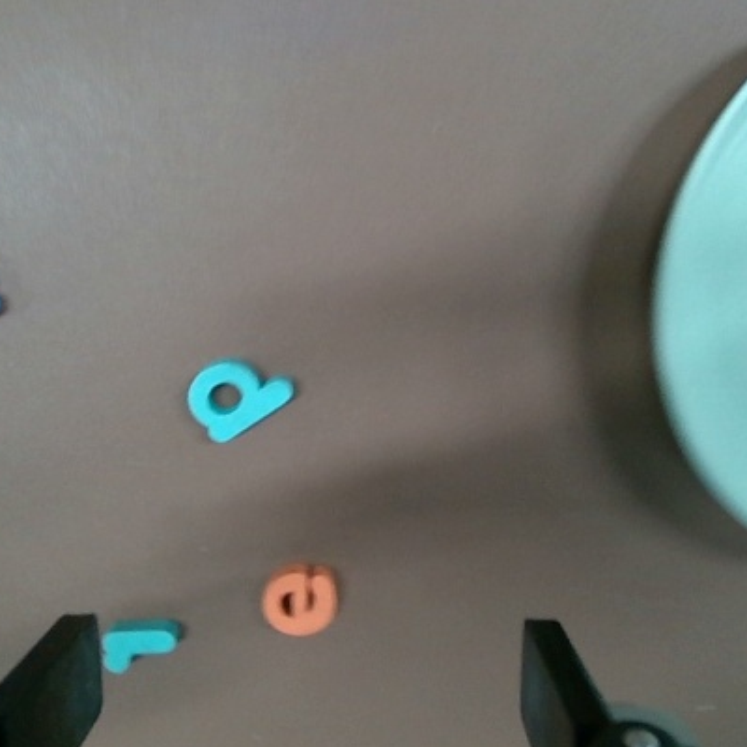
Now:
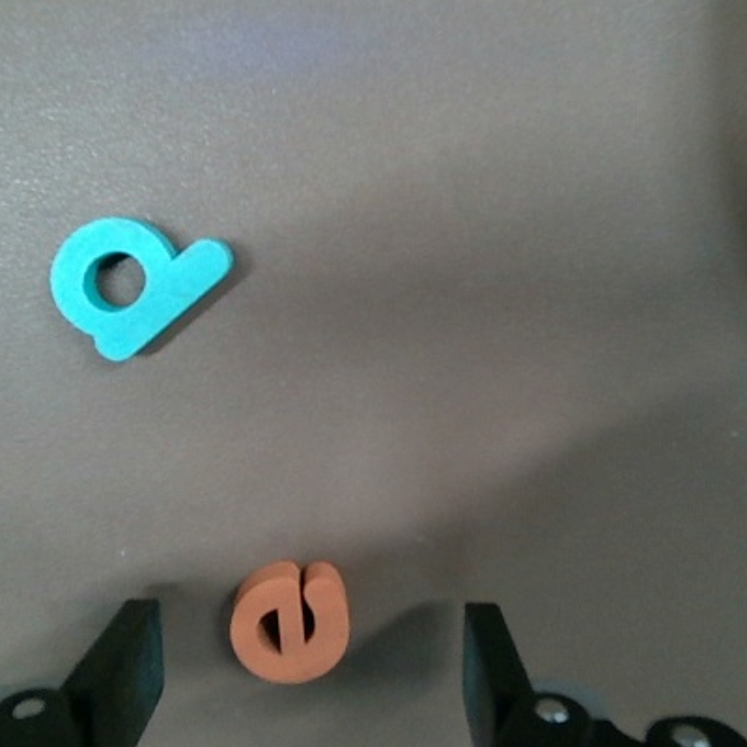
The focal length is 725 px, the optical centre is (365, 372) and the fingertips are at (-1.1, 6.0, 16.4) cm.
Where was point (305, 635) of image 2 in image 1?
[309, 607]
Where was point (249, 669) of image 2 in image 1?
[273, 626]
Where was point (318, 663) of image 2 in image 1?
[316, 624]
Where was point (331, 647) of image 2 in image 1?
[325, 614]
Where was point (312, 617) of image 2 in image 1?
[314, 597]
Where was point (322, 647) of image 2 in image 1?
[319, 614]
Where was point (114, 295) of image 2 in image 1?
[222, 406]
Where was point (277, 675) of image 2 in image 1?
[291, 630]
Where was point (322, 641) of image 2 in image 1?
[319, 611]
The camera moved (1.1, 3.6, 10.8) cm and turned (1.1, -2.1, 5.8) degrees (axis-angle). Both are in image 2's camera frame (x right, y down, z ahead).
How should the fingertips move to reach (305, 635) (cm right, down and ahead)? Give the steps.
Same point in image 1: (309, 607)
Lens distortion: small
Without the rotation = (309, 607) rotated by (-1.1, 2.1, -5.8) degrees = (360, 625)
Disparity in x = 360 - 305 = 55 px
Pixels from centre = 360 - 365 = -5 px
Depth = (focal length · move right - pixels from centre · move ahead) / disparity = (725 · 1.1 - (-5) · 10.8) / 55 = (797.5 - (-54)) / 55 = 851.5 / 55 = 15.5 cm
Right of the camera = (x - centre x) · depth / focal length = (305 - 365) · 15.5 / 725 = -1.3 cm
Down from the camera = (y - centre y) · depth / focal length = (635 - 372) · 15.5 / 725 = 5.6 cm
Offset = (right, down, depth) - fingertips = (-1.3, 5.6, 15.5) - (-1.1, 6.0, 16.4) = (-0.2, -0.4, -0.9) cm
If I closed now, would that point be between the fingertips? yes
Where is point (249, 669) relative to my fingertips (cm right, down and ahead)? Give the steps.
Same point in image 1: (273, 626)
Lens distortion: small
Without the rotation = (273, 626) rotated by (-1.1, 2.1, -5.8) degrees = (326, 648)
Disparity in x = 326 - 249 = 77 px
Pixels from centre = 326 - 365 = -39 px
Depth = (focal length · move right - pixels from centre · move ahead) / disparity = (725 · 1.1 - (-39) · 10.8) / 77 = (797.5 - (-421.2)) / 77 = 1218.7 / 77 = 15.8 cm
Right of the camera = (x - centre x) · depth / focal length = (249 - 365) · 15.8 / 725 = -2.5 cm
Down from the camera = (y - centre y) · depth / focal length = (669 - 372) · 15.8 / 725 = 6.5 cm
Offset = (right, down, depth) - fingertips = (-2.5, 6.5, 15.8) - (-1.1, 6.0, 16.4) = (-1.4, 0.5, -0.6) cm
If I closed now, would that point be between the fingertips? yes
